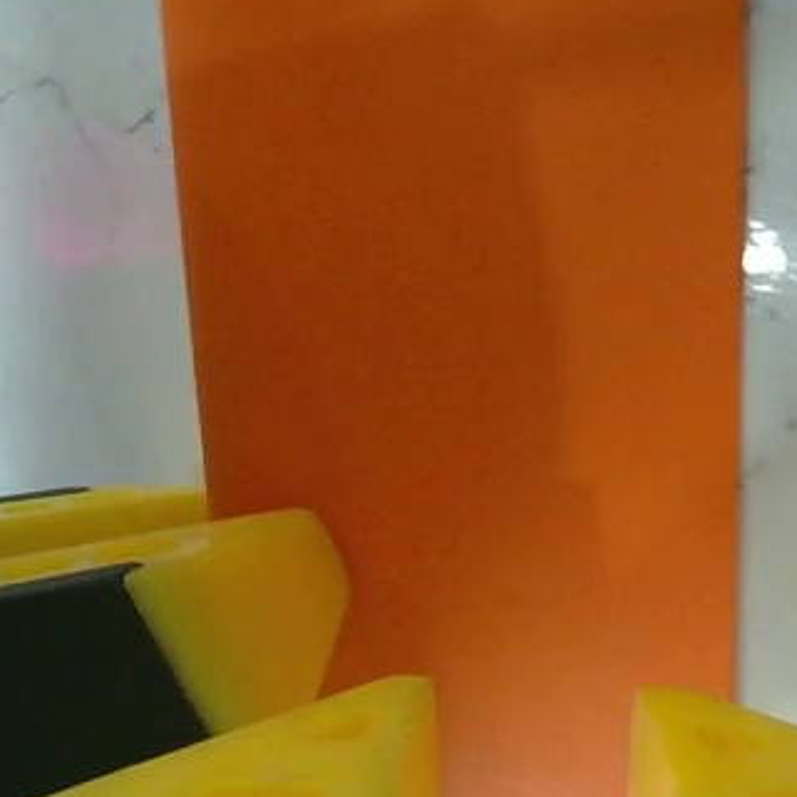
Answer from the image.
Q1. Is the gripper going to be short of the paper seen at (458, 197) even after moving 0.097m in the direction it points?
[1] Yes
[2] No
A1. [2]

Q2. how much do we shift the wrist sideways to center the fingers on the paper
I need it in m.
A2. 0.011m left

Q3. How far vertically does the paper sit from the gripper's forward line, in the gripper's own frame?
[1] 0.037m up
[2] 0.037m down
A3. [1]

